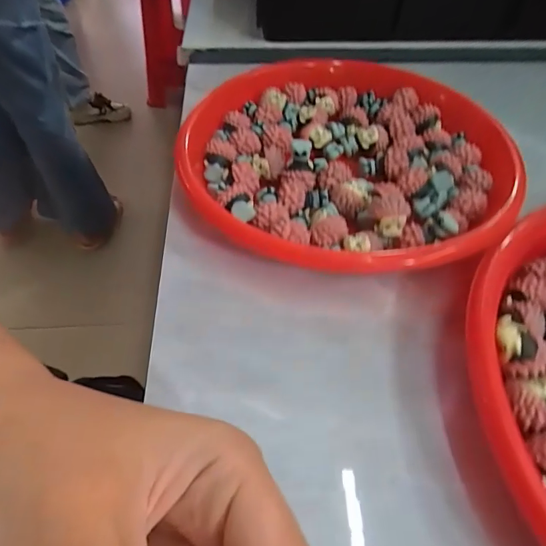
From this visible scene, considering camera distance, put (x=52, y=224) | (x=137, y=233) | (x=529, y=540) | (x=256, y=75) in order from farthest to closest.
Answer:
(x=137, y=233) > (x=52, y=224) > (x=256, y=75) > (x=529, y=540)

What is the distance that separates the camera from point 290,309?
0.21m

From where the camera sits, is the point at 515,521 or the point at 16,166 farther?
the point at 16,166

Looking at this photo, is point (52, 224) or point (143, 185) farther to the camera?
point (143, 185)

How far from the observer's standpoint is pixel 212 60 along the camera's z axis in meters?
0.37

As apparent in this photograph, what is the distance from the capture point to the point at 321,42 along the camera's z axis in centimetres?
38.9

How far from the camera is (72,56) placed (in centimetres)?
158.8

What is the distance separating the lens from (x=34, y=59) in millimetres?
920

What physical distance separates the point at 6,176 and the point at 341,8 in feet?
3.48

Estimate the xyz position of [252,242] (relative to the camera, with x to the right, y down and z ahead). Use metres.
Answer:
(-0.010, -0.015, 0.200)

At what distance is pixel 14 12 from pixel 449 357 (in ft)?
3.51

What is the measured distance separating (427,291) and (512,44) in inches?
12.66

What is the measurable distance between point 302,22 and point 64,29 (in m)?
1.33

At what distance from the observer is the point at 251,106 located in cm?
28.8

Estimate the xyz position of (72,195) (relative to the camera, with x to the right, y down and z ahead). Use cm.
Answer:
(-58.8, -22.8, 123.5)

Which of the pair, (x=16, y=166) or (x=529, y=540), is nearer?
(x=529, y=540)

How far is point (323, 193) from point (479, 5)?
0.27 metres

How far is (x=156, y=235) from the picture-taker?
1.88 metres

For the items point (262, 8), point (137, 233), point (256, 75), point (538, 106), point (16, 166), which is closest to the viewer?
point (256, 75)

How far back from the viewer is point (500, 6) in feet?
1.19

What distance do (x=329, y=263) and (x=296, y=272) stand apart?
26mm

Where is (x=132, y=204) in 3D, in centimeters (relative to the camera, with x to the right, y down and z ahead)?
(-63.5, -30.8, 189.7)

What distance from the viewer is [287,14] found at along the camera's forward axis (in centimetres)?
58.7
